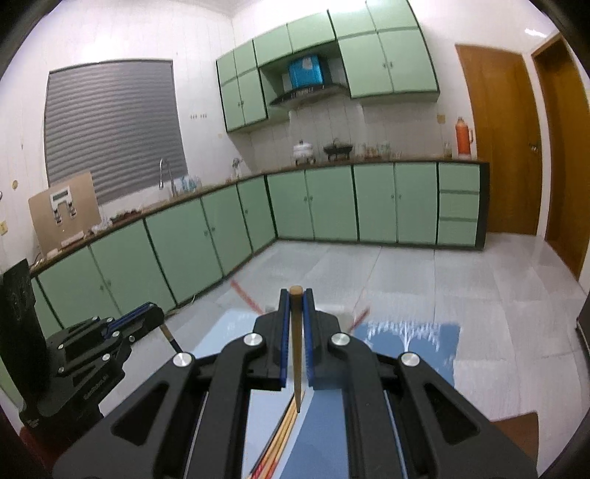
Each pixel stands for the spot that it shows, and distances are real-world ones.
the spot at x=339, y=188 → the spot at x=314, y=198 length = 28.0 centimetres.
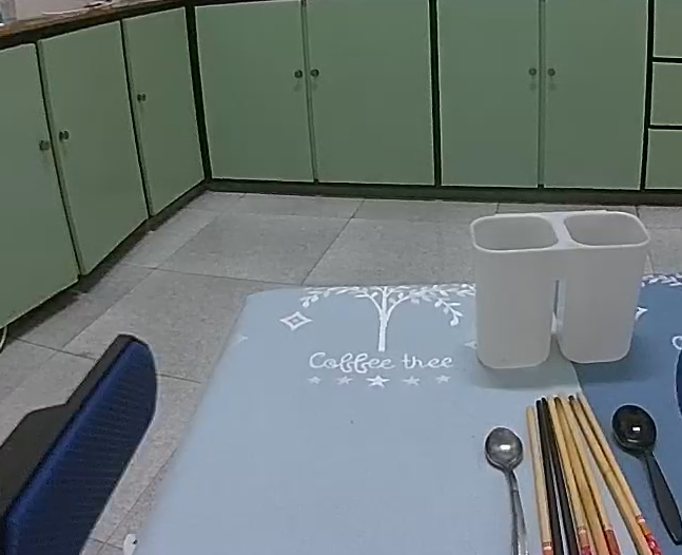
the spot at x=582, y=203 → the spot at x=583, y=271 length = 178.4 centimetres.
